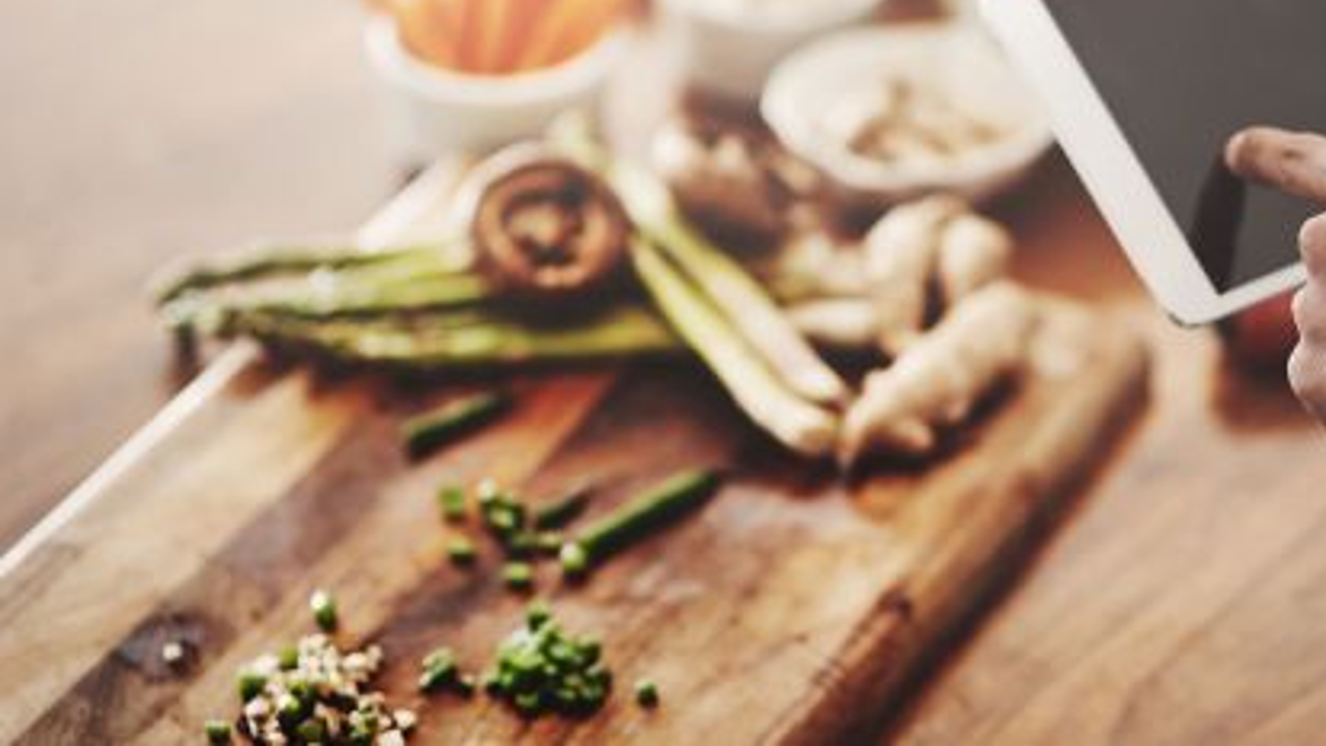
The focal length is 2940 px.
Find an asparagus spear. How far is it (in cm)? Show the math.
Position in the image: (469, 337)
Endpoints: (235, 328), (680, 344)
Span in pixels = sqrt((680 - 235)^2 + (344 - 328)^2) = 445 px
Physical span: about 17.4 cm
Distance from the camera = focal length * physical span / span in pixels = 2940 * 17.4 / 445 = 115.0 cm
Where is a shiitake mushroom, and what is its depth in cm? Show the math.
Position in the image: (546, 225)
Endpoints: (475, 180), (619, 270)
Span in pixels = sqrt((619 - 475)^2 + (270 - 180)^2) = 170 px
Physical span: about 6.7 cm
Distance from the camera = focal length * physical span / span in pixels = 2940 * 6.7 / 170 = 115.9 cm
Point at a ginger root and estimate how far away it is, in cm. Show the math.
Position in the image: (940, 376)
Endpoints: (840, 459), (1032, 299)
Span in pixels = sqrt((1032 - 840)^2 + (459 - 299)^2) = 250 px
Physical span: about 9.5 cm
Distance from the camera = focal length * physical span / span in pixels = 2940 * 9.5 / 250 = 111.7 cm
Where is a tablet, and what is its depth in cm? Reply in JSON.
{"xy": [1289, 49], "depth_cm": 106.0}
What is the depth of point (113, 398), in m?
1.137
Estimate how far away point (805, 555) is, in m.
1.073
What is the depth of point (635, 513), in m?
1.079
